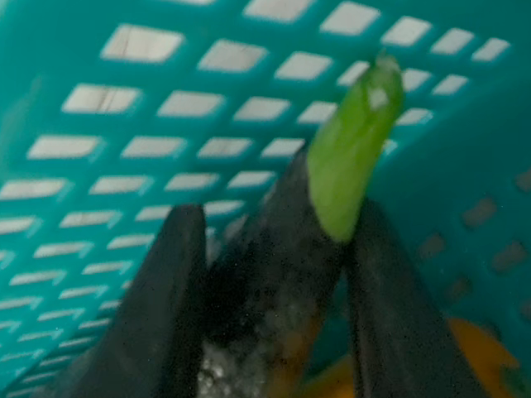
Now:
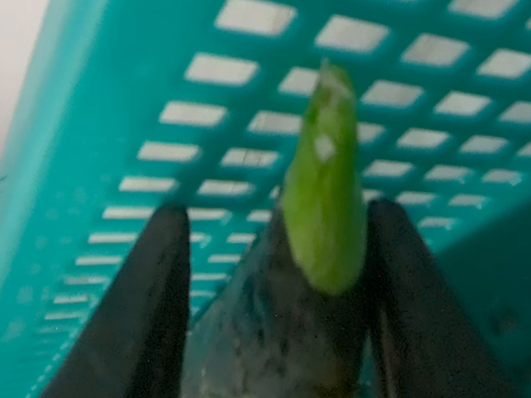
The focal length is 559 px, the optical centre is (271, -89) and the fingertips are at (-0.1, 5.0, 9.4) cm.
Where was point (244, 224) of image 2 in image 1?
[104, 253]
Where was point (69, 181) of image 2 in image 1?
out of view
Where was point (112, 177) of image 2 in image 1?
out of view
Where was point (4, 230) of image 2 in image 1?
out of view
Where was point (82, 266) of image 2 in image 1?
out of view
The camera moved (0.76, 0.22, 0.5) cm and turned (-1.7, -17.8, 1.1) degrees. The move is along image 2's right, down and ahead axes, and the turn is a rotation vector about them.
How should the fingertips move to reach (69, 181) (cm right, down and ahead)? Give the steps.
Same point in image 1: out of view, so can't triangulate
Estimated depth ≈ 8.2 cm
Right of the camera ≈ -3.0 cm
Down from the camera ≈ 3.7 cm
From the fingertips = (right, down, depth) - fingertips = (-3.0, 3.7, 8.2) - (-0.1, 5.0, 9.4) = (-2.9, -1.3, -1.2) cm
Between the fingers? maybe
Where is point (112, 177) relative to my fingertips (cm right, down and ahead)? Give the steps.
Same point in image 1: out of view, so can't triangulate
Estimated depth ≈ 8.4 cm
Right of the camera ≈ -2.4 cm
Down from the camera ≈ 3.7 cm
From the fingertips = (right, down, depth) - fingertips = (-2.4, 3.7, 8.4) - (-0.1, 5.0, 9.4) = (-2.3, -1.3, -1.0) cm
Between the fingers? maybe
